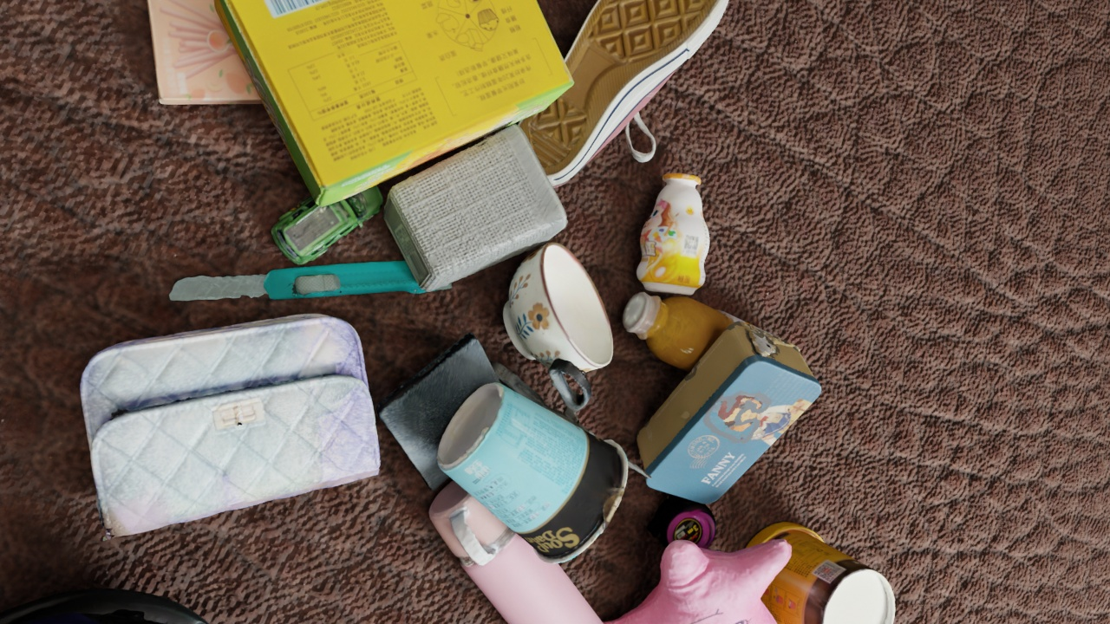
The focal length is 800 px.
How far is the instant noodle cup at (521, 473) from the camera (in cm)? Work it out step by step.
Edge pixels: (444, 431), (612, 517)
Real size ~ 14.8 cm
Apparent size = sqrt((612 - 444)**2 + (517 - 431)**2) = 189 px
Distance from the camera = focal length * real size / apparent size = 800 * 14.8 / 189 = 62.6 cm
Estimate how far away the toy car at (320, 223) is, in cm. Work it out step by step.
Edge pixels: (279, 249), (378, 188)
Real size ~ 9.0 cm
Apparent size = sqrt((378 - 279)**2 + (249 - 188)**2) = 116 px
Distance from the camera = focal length * real size / apparent size = 800 * 9.0 / 116 = 62.1 cm
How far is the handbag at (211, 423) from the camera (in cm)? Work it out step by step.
Edge pixels: (88, 446), (370, 395)
Real size ~ 20.8 cm
Apparent size = sqrt((370 - 88)**2 + (446 - 395)**2) = 287 px
Distance from the camera = focal length * real size / apparent size = 800 * 20.8 / 287 = 58.0 cm
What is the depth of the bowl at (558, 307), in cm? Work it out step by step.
Edge pixels: (550, 242), (549, 365)
Real size ~ 10.5 cm
Apparent size = sqrt((550 - 549)**2 + (365 - 242)**2) = 123 px
Distance from the camera = focal length * real size / apparent size = 800 * 10.5 / 123 = 68.3 cm
